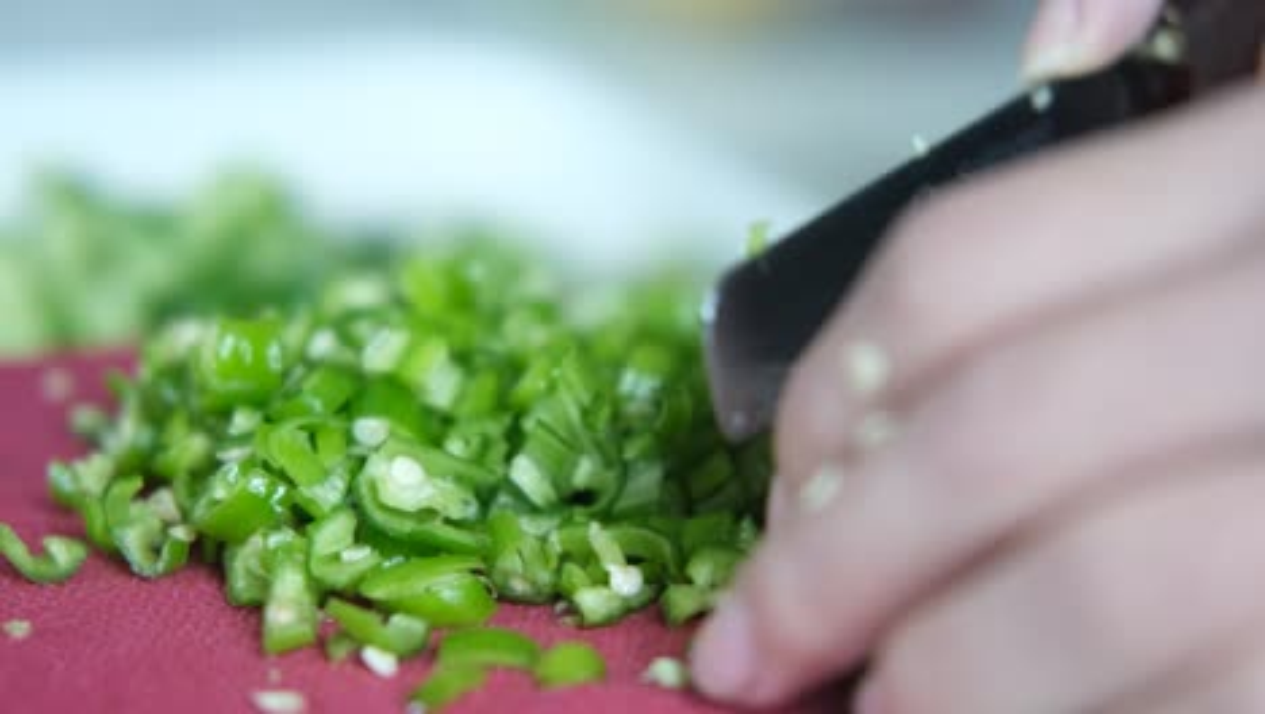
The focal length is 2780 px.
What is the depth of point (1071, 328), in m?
0.224
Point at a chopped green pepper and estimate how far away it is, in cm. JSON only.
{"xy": [487, 650], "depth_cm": 26.2}
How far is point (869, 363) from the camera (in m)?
0.233
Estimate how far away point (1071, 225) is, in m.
0.227
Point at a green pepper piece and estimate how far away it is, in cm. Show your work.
Pixel: (433, 590)
Edge pixels: (363, 582), (495, 601)
Size in the image = √((495 - 363)² + (601 - 582)²) = 133 px
Real size ≈ 1.3 cm
Distance = focal length · real size / size in the image = 2780 · 1.3 / 133 = 27.2 cm
